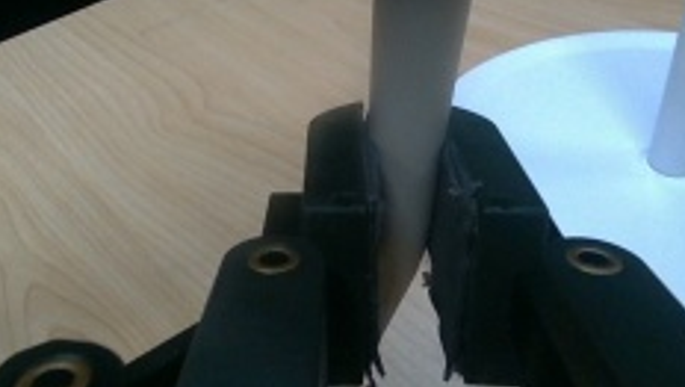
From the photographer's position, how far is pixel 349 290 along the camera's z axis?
0.269ft

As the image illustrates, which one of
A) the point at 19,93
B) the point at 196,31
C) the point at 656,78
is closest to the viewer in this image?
the point at 656,78

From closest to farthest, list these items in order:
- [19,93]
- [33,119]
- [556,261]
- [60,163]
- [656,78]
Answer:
[556,261], [656,78], [60,163], [33,119], [19,93]

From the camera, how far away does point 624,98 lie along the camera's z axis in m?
0.288

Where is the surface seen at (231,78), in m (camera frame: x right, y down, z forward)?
(-0.063, -0.066, 0.361)

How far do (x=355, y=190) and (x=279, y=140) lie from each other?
0.770 ft

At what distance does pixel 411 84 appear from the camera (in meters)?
0.088

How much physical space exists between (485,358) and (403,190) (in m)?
0.026

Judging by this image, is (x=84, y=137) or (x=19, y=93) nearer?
(x=84, y=137)

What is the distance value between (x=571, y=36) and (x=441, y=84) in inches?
10.65

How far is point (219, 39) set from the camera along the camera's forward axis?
0.398m

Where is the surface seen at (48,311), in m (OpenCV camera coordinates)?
(-0.113, 0.045, 0.249)

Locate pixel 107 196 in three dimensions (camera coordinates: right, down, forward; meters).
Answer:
(-0.109, 0.001, 0.296)

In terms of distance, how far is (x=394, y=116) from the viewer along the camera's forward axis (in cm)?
9.2

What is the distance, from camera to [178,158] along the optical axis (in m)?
0.312

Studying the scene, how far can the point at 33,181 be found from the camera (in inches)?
12.29

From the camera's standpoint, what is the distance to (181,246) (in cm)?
26.7

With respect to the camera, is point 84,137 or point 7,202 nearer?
point 7,202

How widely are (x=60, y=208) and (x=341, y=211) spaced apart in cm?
25.1

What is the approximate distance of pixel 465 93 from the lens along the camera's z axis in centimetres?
30.4

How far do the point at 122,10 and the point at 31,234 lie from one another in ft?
0.749

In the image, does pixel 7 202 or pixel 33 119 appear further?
pixel 33 119

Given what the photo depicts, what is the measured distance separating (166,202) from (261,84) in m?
0.099
